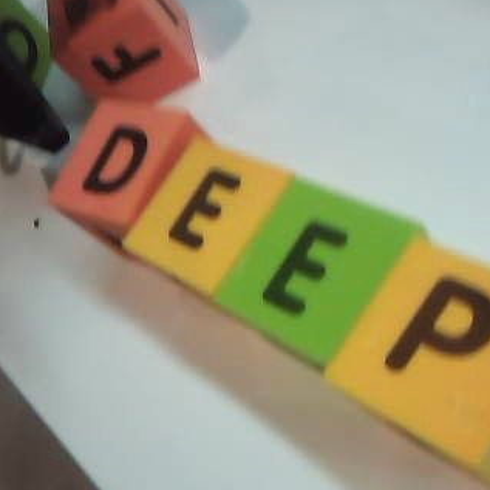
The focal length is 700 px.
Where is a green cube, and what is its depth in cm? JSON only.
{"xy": [313, 268], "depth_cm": 21.3}
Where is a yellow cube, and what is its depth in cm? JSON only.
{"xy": [475, 359], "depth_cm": 17.9}
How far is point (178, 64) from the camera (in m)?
0.342
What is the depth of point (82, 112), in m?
0.385
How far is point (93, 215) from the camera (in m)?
0.268
